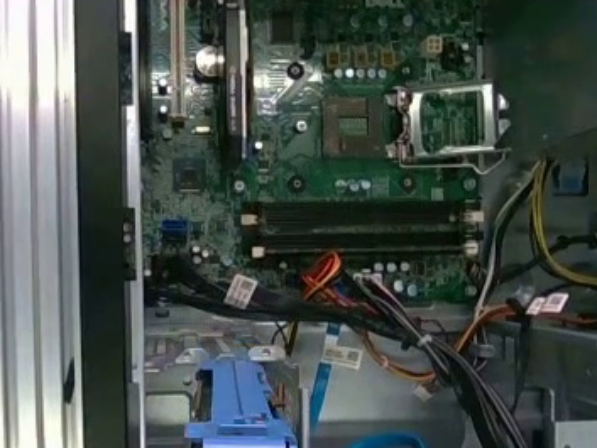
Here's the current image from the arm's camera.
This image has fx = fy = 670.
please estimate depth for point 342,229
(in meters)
0.451 meters
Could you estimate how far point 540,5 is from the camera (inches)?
16.8 inches
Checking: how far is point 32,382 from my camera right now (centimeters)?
43.0 centimeters
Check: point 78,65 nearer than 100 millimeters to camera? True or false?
False
